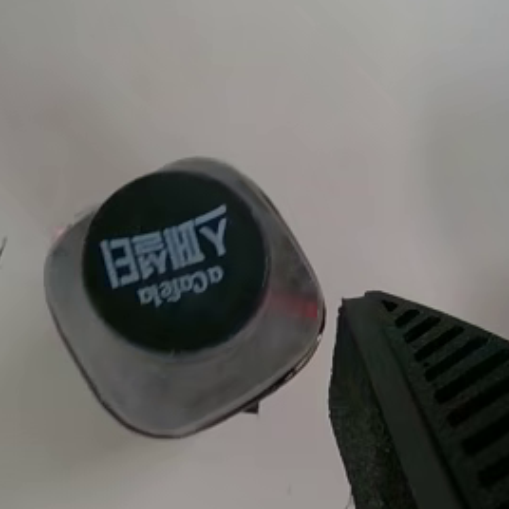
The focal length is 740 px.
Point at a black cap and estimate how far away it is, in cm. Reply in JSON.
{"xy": [175, 247], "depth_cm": 14.7}
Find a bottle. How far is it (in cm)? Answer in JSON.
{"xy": [185, 295], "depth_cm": 14.5}
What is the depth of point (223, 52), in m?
0.331
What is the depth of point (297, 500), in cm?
29.6
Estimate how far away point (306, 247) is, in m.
0.314
